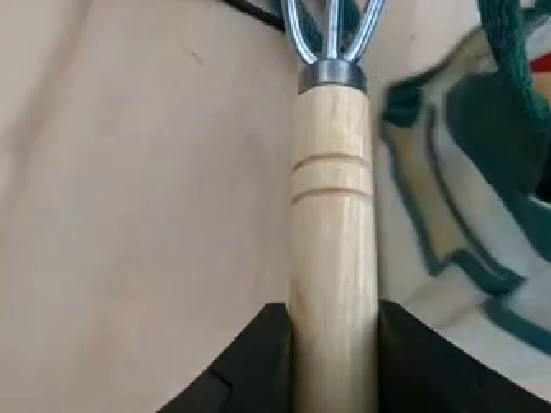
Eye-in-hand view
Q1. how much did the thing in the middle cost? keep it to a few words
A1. can't tell from the photo

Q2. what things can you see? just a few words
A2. wooden-handled metal-pronged tool, patterned cloth, black gripper fingers

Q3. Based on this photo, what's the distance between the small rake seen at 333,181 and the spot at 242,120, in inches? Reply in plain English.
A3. Estimated: 7.7 inches.

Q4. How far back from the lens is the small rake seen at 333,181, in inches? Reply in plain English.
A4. Estimated at 4.1 inches.

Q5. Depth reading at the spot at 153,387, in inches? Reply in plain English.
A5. Looks like 9.0 inches.

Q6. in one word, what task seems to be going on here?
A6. grasping

